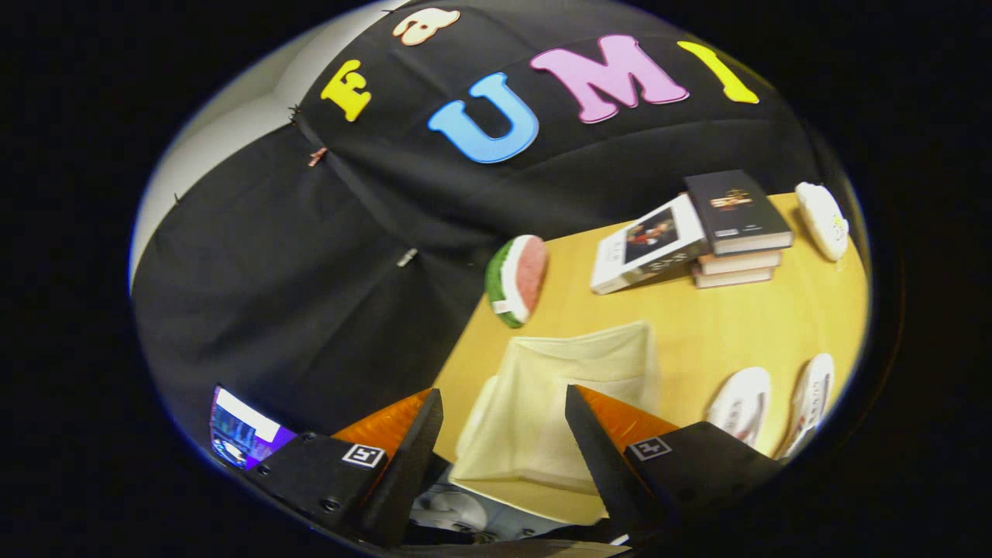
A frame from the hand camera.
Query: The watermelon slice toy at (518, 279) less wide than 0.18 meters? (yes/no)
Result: Yes.
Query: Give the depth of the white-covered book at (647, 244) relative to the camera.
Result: Close to 43.4 centimeters.
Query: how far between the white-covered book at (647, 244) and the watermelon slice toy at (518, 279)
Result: approx 29.8 centimeters
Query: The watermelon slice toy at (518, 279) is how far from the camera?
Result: It's about 58.1 centimeters away.
